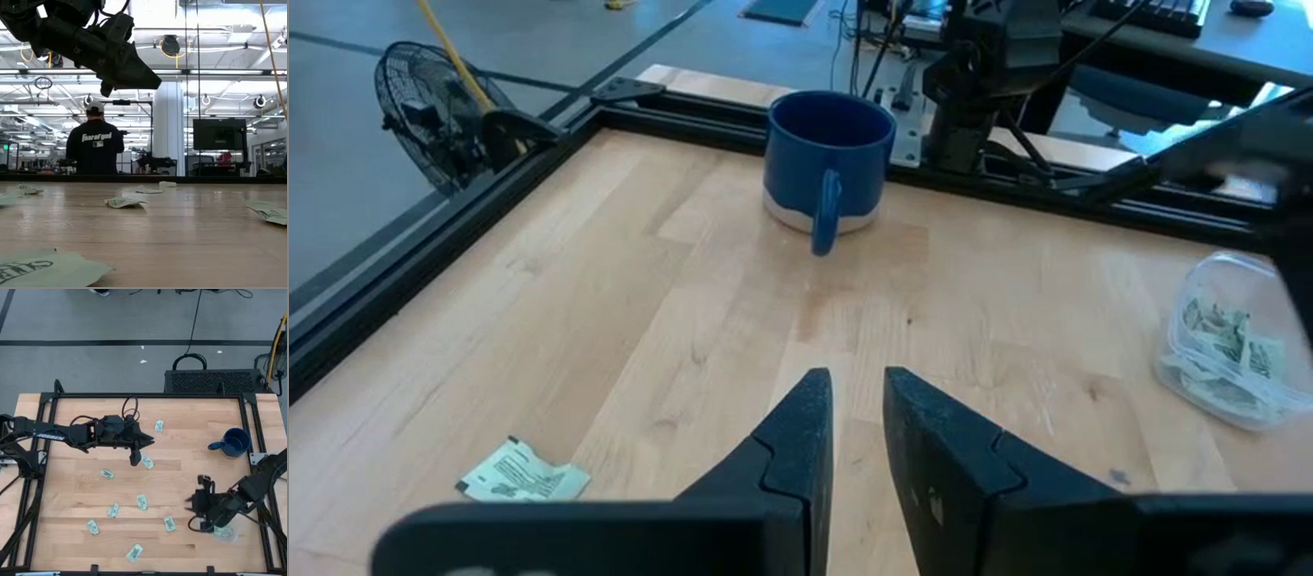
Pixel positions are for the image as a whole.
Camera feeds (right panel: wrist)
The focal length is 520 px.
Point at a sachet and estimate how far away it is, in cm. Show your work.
Position in the image: (525, 470)
Edges: (473, 469), (579, 469)
Apparent size = 579 − 473 = 106 px
Actual size ≈ 5.3 cm
Distance = focal length × actual size ÷ apparent size = 520 × 5.3 ÷ 106 = 26.0 cm
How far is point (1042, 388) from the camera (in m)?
0.34
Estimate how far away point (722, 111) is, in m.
0.56
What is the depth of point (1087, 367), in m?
0.36
